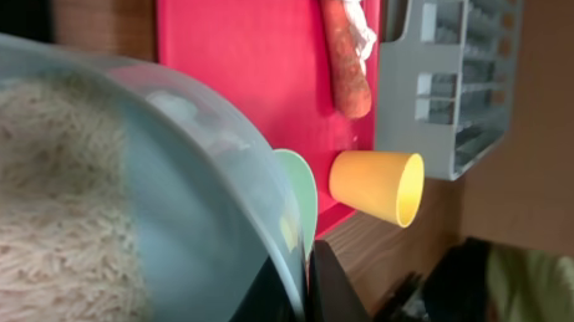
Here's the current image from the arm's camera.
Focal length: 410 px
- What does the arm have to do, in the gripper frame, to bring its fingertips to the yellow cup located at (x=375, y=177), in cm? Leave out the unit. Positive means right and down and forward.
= +6.7, +15.0, +25.2
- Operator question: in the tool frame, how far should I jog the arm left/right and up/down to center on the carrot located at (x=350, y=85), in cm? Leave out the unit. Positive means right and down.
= +4.3, +7.3
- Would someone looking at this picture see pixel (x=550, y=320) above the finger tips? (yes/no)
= No.
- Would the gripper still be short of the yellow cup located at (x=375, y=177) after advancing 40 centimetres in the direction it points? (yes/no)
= No.
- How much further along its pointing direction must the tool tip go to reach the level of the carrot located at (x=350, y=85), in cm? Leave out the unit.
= 29.6
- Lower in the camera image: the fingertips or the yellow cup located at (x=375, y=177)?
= The fingertips.
